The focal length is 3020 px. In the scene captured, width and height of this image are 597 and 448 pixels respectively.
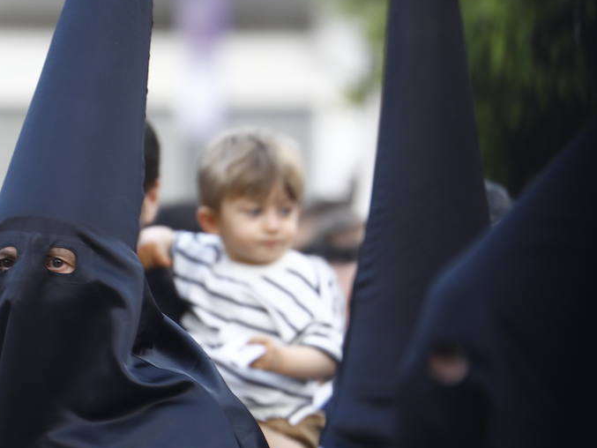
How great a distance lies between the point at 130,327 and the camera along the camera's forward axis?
4745 mm

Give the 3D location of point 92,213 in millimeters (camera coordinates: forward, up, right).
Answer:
(4748, 16, -325)

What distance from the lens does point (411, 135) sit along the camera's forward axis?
3.40 m

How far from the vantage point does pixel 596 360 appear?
279 centimetres

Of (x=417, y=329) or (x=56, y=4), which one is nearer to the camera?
(x=417, y=329)

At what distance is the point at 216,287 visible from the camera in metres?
7.92

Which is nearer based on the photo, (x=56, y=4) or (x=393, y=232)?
(x=393, y=232)

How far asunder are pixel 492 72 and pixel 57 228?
5.65 ft

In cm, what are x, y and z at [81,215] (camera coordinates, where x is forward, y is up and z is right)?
(473, 1, -34)

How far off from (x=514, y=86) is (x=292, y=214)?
3739 millimetres

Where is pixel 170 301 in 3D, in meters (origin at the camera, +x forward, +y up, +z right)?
(7.98, -0.20, -0.34)

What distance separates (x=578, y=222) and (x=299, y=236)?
8401 millimetres

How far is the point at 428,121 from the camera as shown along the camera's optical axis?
3.40 metres

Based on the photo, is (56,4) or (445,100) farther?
(56,4)

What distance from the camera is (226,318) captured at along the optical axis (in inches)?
312

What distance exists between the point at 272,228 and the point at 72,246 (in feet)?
10.6

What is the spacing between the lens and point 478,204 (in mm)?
3408

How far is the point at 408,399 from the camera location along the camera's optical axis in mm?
2825

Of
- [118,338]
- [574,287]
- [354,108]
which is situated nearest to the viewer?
[574,287]

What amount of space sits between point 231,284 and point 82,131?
3172mm

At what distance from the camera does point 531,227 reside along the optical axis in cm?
290

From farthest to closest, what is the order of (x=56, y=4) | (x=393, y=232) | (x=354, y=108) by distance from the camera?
(x=56, y=4) → (x=354, y=108) → (x=393, y=232)

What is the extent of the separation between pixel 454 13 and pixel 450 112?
141 mm
